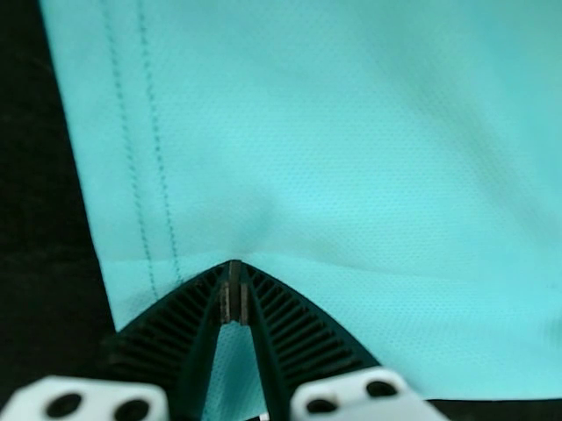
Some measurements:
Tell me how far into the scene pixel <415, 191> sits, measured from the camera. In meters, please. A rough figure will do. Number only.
0.13
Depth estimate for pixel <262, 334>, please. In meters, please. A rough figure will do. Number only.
0.09
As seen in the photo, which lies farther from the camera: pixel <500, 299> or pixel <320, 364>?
pixel <500, 299>
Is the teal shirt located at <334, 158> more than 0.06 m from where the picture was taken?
Yes
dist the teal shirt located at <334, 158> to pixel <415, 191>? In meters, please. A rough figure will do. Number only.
0.03
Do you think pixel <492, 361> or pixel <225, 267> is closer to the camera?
pixel <225, 267>
